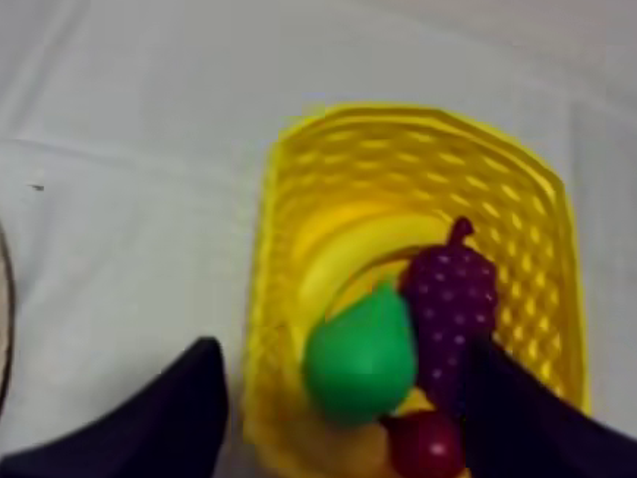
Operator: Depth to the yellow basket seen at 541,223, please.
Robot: 0.332 metres.
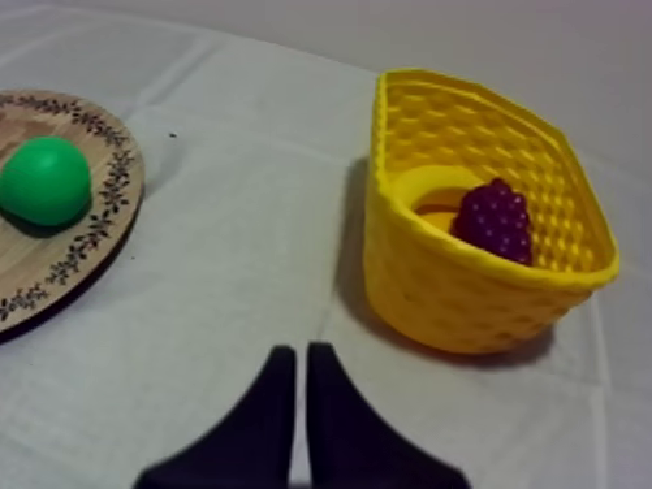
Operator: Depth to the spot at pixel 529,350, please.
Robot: 0.352 metres.
